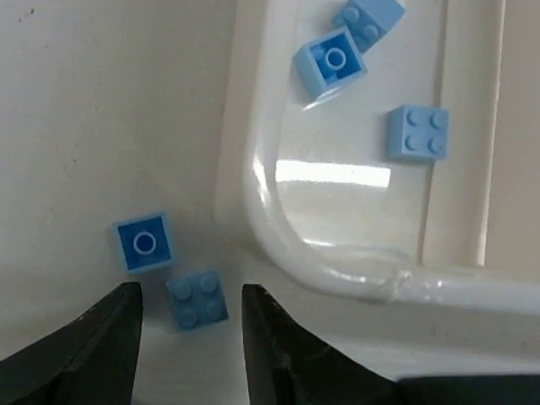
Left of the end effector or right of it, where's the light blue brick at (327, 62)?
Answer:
right
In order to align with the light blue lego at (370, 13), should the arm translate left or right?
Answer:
right
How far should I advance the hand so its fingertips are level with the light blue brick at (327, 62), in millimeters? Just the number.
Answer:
58
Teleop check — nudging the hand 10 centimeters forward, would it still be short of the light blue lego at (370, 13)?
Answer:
Nope.
